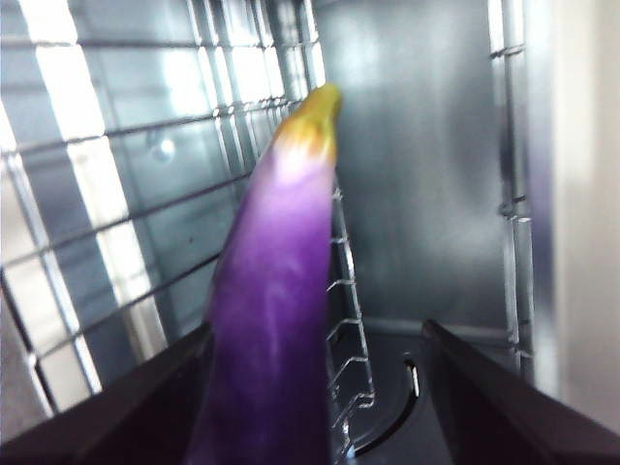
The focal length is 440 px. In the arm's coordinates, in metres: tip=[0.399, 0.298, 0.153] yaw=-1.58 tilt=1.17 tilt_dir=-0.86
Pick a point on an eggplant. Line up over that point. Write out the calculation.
Eggplant: at (271, 271)
Where the gripper would land: (310, 336)
Error right in the picture ≈ -0.008 m
Error up in the picture ≈ 0.018 m
Picture right, in the arm's axes = (cos(yaw), sin(yaw)) = (cos(-1.58), sin(-1.58)) = (-0.009, -1.000)
Picture up, in the arm's axes = (-sin(yaw), cos(yaw)) = (1.000, -0.009)
Move = error right × picture right + error up × picture up = -0.008 × (-0.009, -1.000) + 0.018 × (1.000, -0.009) = (0.018, 0.008) m
New position = tip + move = (0.399, 0.298) + (0.018, 0.008) = (0.417, 0.306) m
Distance to move = √(0.018² + 0.008²) = 0.01970 m
Lined up already (within 0.02 m)? 0.01970 < 0.02, so yes
